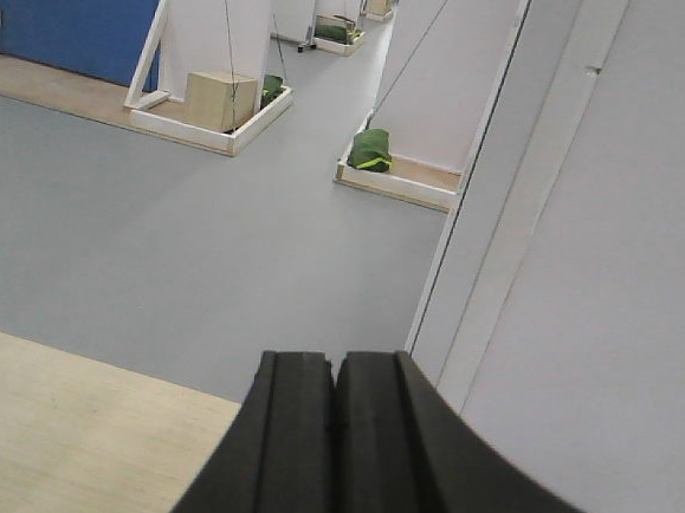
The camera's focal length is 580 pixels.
Prompt: What's the depth of the point at (488, 446) in this frame? Use metres. Just the number.
Response: 0.08

Prompt: What is the Euclidean distance between the point at (12, 155) and the point at (17, 266)? Use metres. Just the number.
Response: 0.83

Prompt: How far away does the point at (17, 266) sit from the point where this was shot? Use metres. Just the number.
Response: 1.71

Prompt: What's the camera's distance to the point at (458, 493)? Use metres. Just the number.
Response: 0.07

Prompt: How much distance separates the camera from the point at (37, 210)? Use metres. Just the number.
Response: 1.99

Prompt: Which of the point at (12, 155) and the point at (353, 329) is at the front, depth-wise?
Response: point at (353, 329)

Prompt: How far away does the point at (152, 323) sit from the point where this was shot? Use metres. Just the number.
Response: 1.61

